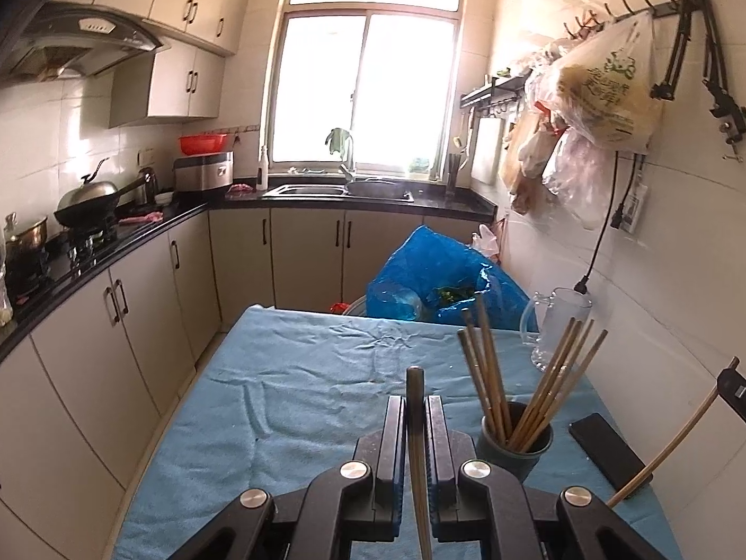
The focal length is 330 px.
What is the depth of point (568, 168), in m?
0.664
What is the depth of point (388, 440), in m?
0.094
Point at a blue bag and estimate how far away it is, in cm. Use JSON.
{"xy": [445, 285], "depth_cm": 95.3}
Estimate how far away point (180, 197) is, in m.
1.269
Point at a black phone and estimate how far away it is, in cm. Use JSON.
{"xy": [606, 451], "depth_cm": 41.3}
